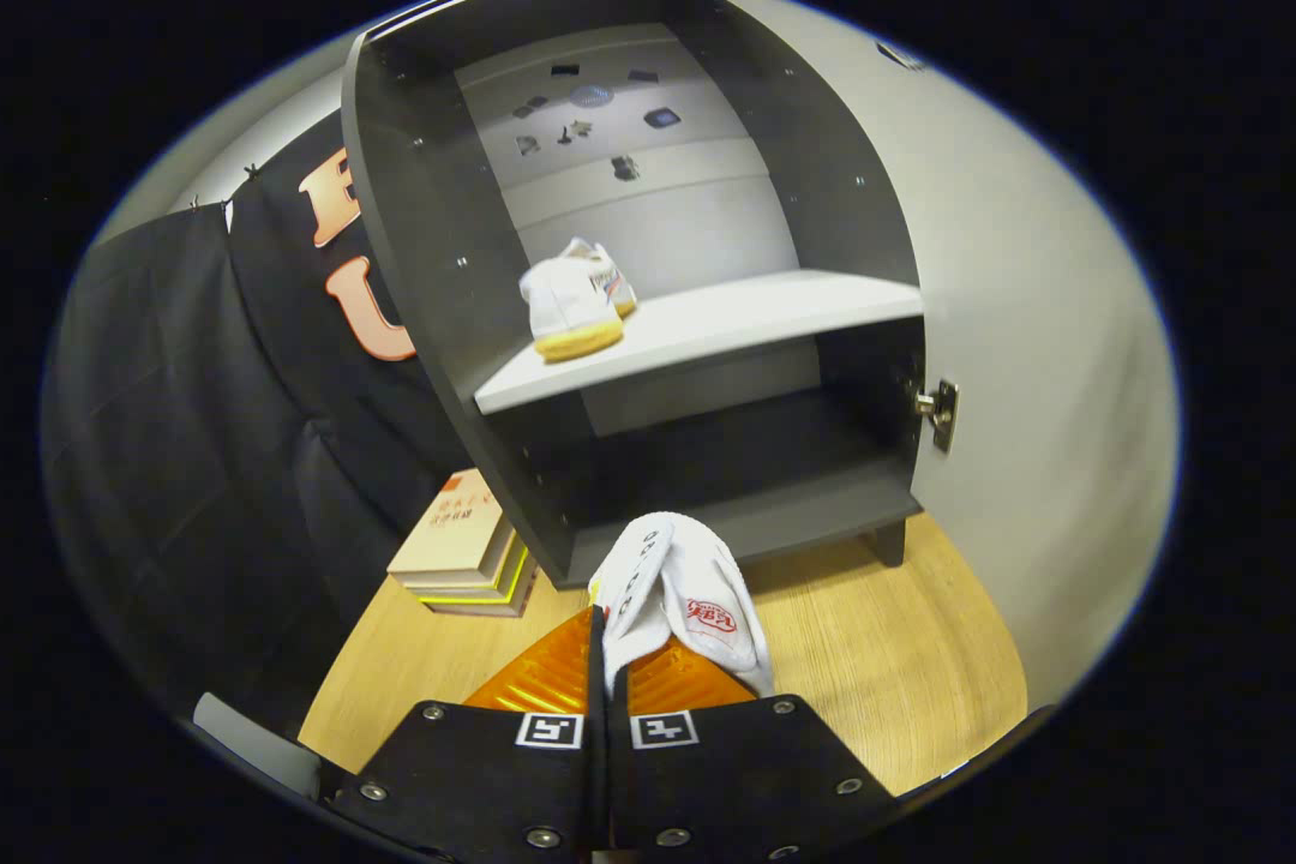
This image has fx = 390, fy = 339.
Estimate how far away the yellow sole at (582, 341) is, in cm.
25.7
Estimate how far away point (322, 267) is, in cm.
62.1
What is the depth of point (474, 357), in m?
0.274
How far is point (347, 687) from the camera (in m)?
0.389
